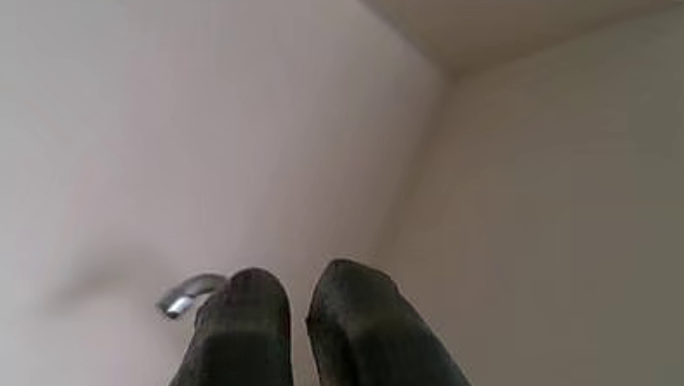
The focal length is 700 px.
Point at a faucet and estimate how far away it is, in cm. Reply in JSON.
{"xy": [181, 291], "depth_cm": 59.3}
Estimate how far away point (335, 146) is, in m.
0.877
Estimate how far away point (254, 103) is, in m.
0.834
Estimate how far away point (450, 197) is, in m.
0.837
